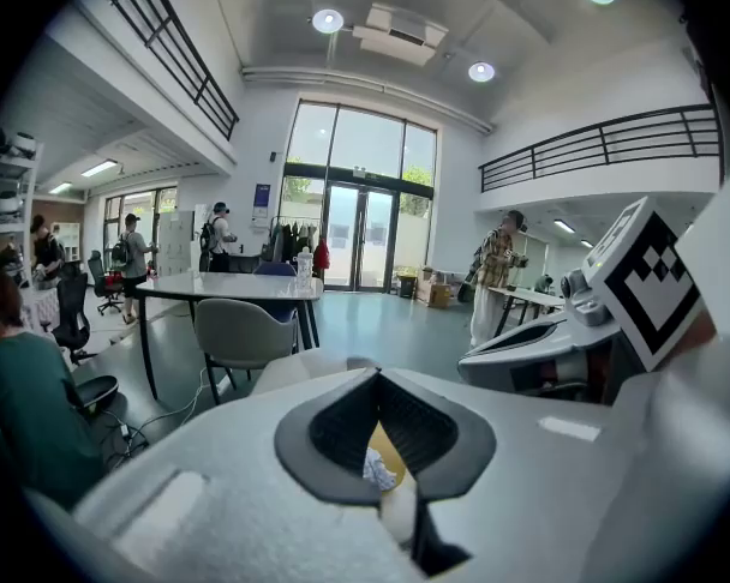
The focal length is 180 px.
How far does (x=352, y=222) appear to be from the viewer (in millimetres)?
3687

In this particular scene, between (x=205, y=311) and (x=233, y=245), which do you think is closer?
(x=205, y=311)

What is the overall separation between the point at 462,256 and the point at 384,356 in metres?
3.559

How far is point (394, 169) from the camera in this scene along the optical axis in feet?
11.715

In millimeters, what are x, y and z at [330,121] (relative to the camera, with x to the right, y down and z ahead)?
(-797, -3687, 3021)

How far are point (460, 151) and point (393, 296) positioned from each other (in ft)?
13.138

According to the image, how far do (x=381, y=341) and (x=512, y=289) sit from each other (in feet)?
4.795

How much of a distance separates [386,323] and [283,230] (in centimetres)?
239.0

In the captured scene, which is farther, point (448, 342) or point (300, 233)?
point (300, 233)

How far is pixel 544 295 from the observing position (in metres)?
1.433

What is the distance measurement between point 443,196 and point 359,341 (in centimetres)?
372.3

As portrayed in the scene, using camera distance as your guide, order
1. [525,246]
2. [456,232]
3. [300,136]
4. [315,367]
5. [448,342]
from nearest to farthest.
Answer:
[315,367] → [448,342] → [300,136] → [456,232] → [525,246]

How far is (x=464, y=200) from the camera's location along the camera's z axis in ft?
12.334

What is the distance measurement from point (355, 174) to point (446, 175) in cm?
210.8

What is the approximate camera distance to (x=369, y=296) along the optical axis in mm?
3790

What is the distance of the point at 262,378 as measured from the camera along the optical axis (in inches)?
23.85

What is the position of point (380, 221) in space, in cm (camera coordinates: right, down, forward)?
(32.2, -154.3, 379.9)

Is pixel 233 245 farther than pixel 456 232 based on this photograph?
No

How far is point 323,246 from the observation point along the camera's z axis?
332.0 centimetres

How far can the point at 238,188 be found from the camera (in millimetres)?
2807

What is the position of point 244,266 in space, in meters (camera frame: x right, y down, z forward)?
(-2.272, -0.442, 3.076)

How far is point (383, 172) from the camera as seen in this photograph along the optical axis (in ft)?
11.606

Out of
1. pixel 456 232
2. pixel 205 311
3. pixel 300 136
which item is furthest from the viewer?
pixel 456 232
